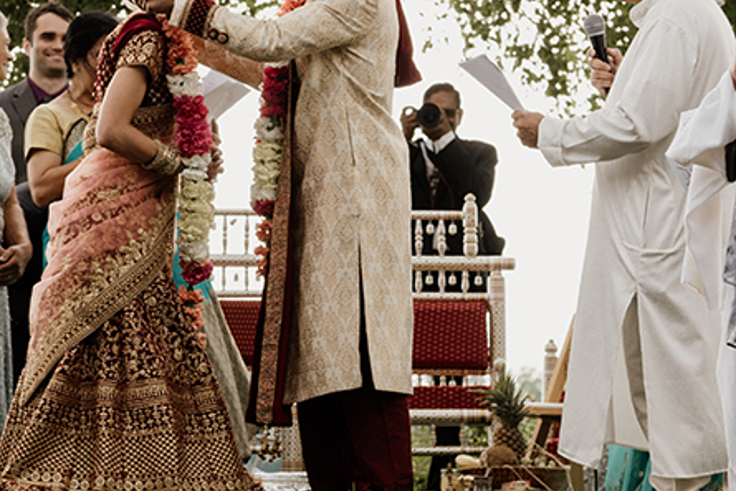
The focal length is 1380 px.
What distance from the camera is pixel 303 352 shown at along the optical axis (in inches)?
162

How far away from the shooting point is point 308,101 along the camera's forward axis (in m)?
4.28

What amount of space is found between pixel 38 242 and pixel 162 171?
85.9 inches

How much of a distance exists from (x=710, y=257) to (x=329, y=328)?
1.13 metres

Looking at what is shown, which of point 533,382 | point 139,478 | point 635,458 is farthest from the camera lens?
point 533,382

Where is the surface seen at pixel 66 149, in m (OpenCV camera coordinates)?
(-1.23, -0.39, 5.57)

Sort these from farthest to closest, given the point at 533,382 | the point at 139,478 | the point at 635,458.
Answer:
the point at 533,382, the point at 635,458, the point at 139,478

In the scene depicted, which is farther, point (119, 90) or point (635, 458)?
point (635, 458)

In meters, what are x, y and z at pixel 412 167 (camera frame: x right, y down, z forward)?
(0.29, -0.51, 9.16)

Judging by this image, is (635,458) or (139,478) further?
(635,458)

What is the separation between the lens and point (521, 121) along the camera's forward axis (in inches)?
188

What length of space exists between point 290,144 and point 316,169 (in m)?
0.14

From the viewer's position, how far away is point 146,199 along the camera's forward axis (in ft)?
14.6

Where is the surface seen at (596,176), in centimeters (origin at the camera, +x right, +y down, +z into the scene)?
(78, -24, 483)

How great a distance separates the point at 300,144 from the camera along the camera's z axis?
14.0 feet

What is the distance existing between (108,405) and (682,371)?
1.82m

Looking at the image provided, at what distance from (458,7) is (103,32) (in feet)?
30.6

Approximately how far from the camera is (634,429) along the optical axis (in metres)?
4.64

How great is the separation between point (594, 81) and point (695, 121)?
1.44 m

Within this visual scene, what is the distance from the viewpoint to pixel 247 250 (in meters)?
8.36

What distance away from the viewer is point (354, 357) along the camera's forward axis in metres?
4.05

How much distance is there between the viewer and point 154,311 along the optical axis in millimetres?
4412
